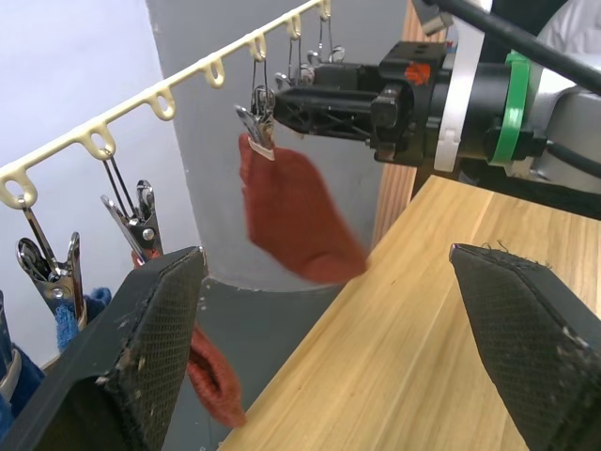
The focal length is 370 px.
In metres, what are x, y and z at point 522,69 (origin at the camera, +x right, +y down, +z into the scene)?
(0.101, -0.069, 0.164)

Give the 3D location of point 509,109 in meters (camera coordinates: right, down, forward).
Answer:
(0.095, -0.051, 0.164)

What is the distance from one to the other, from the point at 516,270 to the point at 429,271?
1.166ft

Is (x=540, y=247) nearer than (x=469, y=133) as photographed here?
No

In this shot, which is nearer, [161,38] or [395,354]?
[395,354]

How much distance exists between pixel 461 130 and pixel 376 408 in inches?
9.01

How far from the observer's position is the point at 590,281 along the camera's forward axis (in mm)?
405

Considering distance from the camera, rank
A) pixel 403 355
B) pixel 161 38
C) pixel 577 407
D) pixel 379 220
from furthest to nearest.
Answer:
pixel 161 38 > pixel 379 220 > pixel 403 355 > pixel 577 407

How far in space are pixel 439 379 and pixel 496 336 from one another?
0.27 metres

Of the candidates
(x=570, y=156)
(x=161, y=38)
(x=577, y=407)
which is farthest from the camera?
(x=161, y=38)

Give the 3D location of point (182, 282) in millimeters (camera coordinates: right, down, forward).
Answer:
(-27, 14, 86)

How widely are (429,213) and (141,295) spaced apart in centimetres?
48.1

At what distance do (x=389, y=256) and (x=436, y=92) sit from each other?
281mm

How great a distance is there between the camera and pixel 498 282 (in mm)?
82

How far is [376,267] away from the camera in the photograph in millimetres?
418

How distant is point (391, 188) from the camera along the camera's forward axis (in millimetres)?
531

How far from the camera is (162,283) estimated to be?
7.5 centimetres

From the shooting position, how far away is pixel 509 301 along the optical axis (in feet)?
0.25

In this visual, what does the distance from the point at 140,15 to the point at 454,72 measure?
0.88m

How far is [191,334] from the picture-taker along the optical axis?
0.09m

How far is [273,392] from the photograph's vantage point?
0.988 ft

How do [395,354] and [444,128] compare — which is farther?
[395,354]

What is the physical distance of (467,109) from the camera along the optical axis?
17.0cm
